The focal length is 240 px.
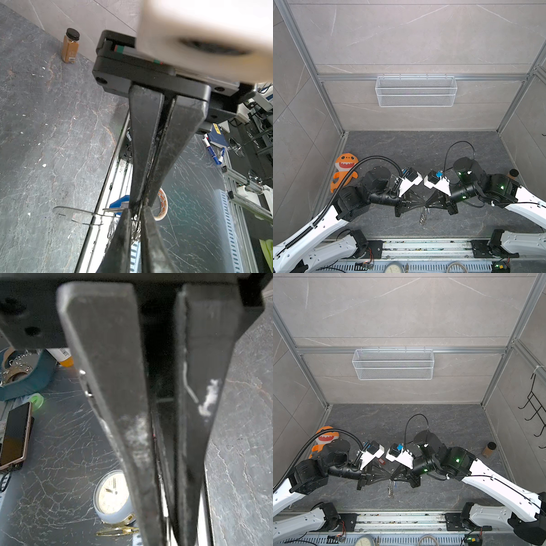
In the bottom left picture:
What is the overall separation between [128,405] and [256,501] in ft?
1.17

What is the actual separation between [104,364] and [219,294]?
3.7 centimetres

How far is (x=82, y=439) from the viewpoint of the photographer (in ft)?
1.90

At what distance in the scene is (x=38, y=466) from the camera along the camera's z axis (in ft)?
1.96

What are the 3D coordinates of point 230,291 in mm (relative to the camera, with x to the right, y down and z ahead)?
(28, -32, 70)

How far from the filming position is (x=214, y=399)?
7.2 centimetres

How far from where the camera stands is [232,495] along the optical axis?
366 mm

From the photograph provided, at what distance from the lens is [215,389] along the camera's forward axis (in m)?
0.07

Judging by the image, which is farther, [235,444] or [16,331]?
[235,444]

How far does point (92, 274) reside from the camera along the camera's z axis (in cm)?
6.5

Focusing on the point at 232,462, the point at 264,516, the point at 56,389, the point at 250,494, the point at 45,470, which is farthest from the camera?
the point at 56,389

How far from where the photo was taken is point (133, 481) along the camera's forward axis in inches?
2.81

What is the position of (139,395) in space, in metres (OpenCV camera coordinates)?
(0.001, -0.003, 0.068)

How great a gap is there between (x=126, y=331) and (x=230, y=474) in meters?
0.38

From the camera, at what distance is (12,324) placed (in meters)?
0.09

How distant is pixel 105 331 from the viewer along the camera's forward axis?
0.215 feet

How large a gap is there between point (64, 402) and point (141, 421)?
2.088ft

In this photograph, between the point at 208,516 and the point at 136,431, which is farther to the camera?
the point at 208,516

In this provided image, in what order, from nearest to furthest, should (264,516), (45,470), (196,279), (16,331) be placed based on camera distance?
(196,279) < (16,331) < (264,516) < (45,470)

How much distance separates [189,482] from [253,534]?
0.33 metres

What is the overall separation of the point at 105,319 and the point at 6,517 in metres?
0.61

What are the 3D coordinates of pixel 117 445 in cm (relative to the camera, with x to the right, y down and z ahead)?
(-0.5, 1.0, 7.1)
